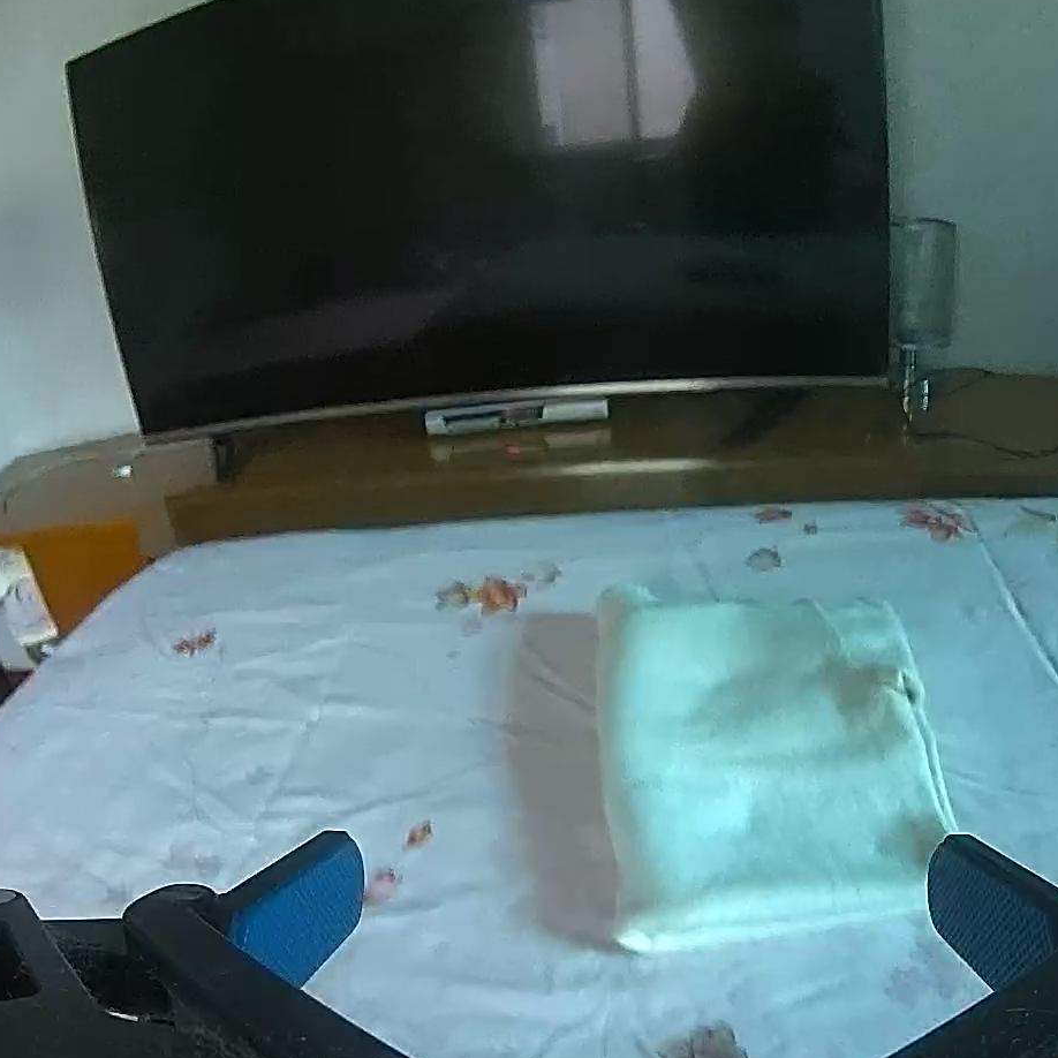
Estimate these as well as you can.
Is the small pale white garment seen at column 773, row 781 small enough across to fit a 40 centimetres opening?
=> Yes
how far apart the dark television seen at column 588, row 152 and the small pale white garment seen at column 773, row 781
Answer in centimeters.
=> 89.8
